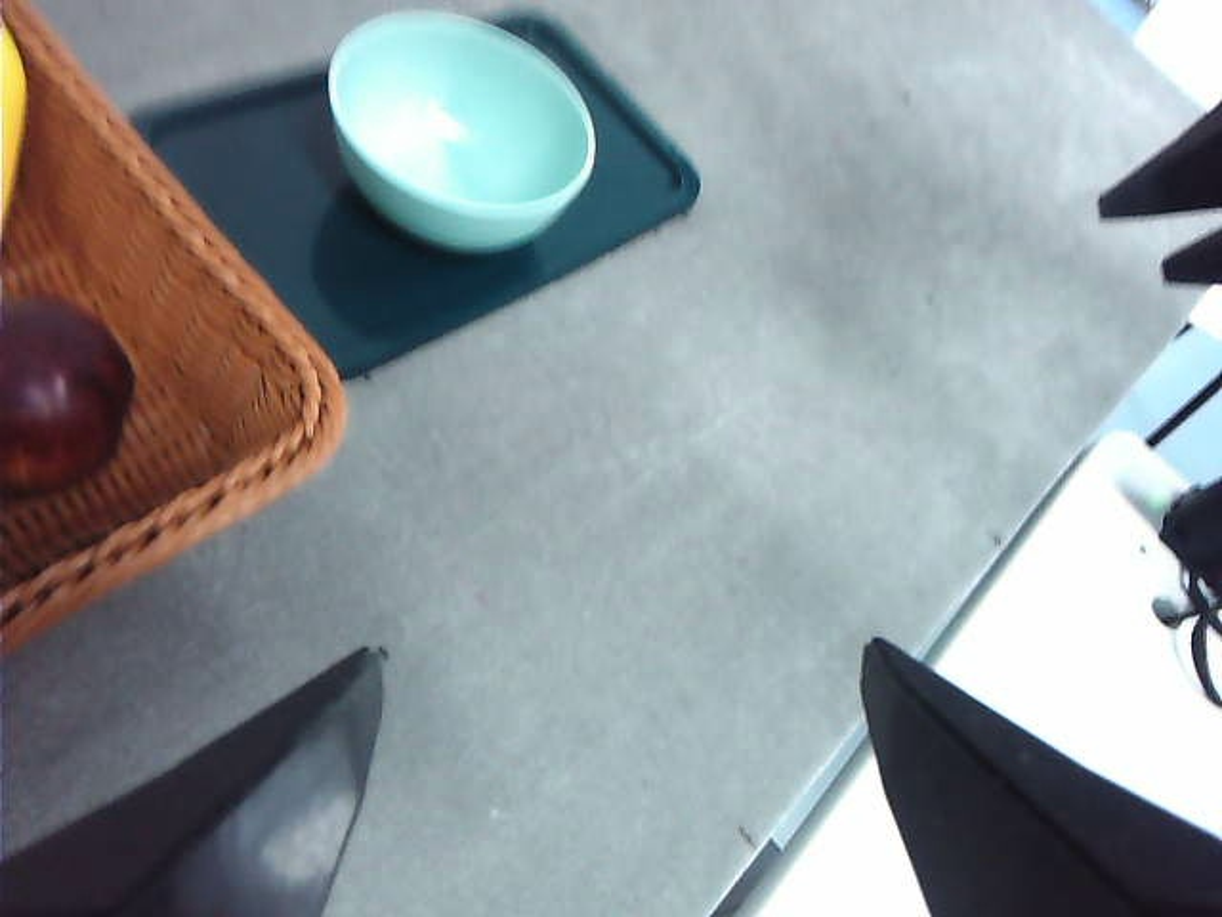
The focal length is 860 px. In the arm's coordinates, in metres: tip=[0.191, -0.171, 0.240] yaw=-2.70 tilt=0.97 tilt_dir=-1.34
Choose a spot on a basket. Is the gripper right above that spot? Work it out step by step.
Basket: pixel (193, 323)
Going straight down, the gripper lands at: (445, 884)
Gap right in the image ≈ -0.118 m
Gap up in the image ≈ 0.179 m
Image right, in the arm's axes = (cos(yaw), sin(yaw)) = (cos(-2.70), sin(-2.70)) = (-0.904, -0.427)
Image up, in the arm's axes = (-sin(yaw), cos(yaw)) = (0.427, -0.904)
Move = gap right × image right + gap up × image up = -0.118 × (-0.904, -0.427) + 0.179 × (0.427, -0.904) = (0.183, -0.111) m
Target = tip + move = (0.191, -0.171) + (0.183, -0.111) = (0.374, -0.282) m
Length of the move = √(0.183² + (-0.111)²) = 0.214 m
Lined up (within 0.02 m)? 0.214 ≥ 0.02, so no
